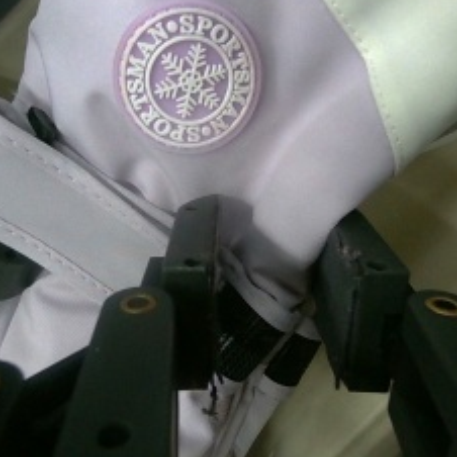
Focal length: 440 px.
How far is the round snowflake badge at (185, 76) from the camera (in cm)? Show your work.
Actual size ≈ 2.8 cm
Edge pixels: (118, 76), (257, 76)
Size in pixels = 257 - 118 = 139 px
Depth = focal length * actual size / size in pixels = 440 * 2.8 / 139 = 8.9 cm
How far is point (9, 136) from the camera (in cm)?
9.0
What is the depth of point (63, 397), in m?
0.062
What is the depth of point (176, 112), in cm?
8.9
